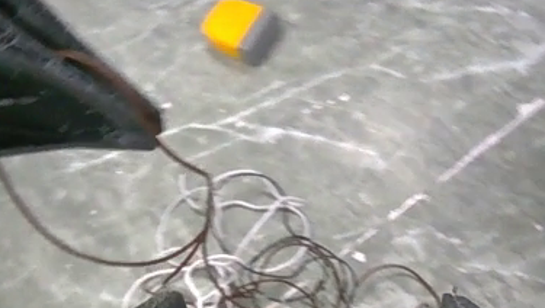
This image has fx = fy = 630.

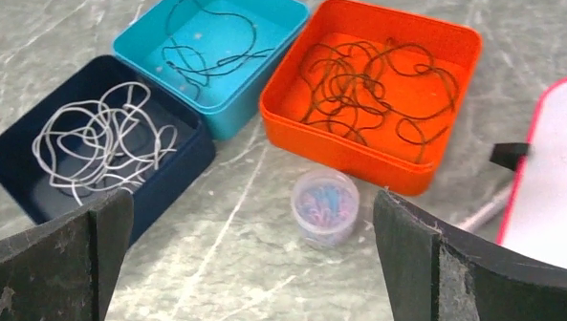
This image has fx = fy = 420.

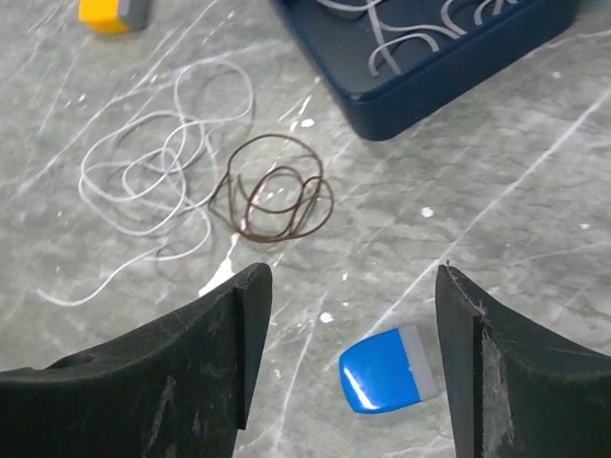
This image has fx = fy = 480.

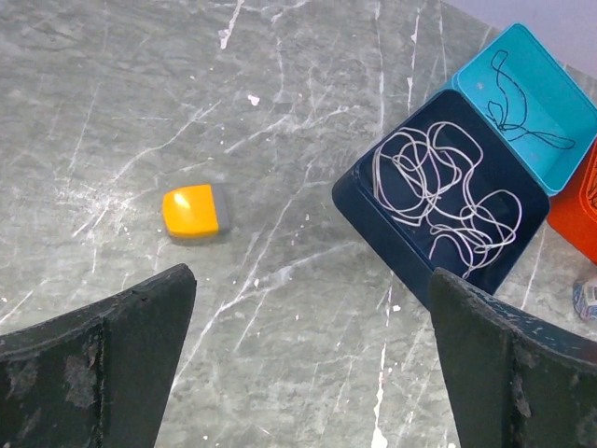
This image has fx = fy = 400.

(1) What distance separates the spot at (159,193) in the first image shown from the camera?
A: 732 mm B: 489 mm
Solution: B
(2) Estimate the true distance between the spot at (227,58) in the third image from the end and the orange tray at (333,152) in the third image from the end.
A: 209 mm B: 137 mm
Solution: A
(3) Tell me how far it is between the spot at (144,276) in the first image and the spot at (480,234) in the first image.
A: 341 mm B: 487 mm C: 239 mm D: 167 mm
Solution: C
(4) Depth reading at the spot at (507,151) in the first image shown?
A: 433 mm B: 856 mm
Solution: A
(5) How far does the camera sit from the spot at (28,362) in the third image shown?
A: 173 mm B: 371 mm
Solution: B
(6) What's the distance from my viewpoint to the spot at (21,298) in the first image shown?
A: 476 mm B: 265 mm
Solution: A
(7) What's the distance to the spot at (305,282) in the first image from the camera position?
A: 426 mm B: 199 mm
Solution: A
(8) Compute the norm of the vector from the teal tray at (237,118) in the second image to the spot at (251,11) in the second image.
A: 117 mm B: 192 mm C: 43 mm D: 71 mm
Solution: B
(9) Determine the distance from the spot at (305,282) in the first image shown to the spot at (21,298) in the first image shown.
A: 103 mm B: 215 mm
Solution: B
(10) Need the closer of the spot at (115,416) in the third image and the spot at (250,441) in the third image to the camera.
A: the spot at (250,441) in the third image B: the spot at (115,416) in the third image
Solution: B
